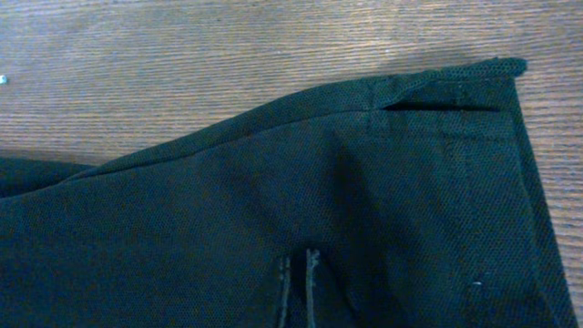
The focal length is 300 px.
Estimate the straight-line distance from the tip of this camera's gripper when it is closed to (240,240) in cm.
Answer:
2.3

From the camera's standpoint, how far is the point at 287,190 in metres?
0.10

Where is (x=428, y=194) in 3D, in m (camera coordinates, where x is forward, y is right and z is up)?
(0.093, 0.044, -0.010)

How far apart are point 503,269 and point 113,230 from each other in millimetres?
138

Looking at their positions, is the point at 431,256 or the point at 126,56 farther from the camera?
the point at 126,56

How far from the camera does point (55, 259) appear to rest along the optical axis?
0.12 m

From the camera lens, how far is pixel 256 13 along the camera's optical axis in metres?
0.13

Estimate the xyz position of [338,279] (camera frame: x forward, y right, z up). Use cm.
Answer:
(9.7, 1.6, -3.8)

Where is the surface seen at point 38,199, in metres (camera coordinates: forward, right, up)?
(0.127, -0.108, -0.016)

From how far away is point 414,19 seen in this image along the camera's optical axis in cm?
11.4

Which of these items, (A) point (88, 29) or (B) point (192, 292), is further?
(A) point (88, 29)

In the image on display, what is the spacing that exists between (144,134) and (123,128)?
0.042 ft

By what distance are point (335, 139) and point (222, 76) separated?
0.197 ft

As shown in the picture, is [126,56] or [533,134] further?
[126,56]

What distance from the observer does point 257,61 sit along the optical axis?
12.7cm

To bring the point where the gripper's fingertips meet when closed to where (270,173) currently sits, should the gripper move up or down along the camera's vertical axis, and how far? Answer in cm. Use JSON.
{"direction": "up", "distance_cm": 3.1}

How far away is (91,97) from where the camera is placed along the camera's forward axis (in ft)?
0.48

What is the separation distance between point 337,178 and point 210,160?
1.92 inches

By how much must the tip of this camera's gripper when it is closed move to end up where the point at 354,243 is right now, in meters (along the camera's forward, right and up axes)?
(0.003, 0.022, 0.008)

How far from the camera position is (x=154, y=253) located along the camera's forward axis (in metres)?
0.12

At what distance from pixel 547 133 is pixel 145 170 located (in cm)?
14.5

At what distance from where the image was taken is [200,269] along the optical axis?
11.0 cm

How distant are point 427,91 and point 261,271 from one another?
0.09 metres

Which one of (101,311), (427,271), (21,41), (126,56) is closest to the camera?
(427,271)

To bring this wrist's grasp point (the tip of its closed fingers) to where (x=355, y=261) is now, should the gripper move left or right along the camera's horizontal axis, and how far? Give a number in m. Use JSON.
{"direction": "right", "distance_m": 0.022}

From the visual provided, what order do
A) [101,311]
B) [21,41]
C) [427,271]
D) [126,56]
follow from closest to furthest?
[427,271], [101,311], [126,56], [21,41]

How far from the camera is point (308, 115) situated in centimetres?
10.9
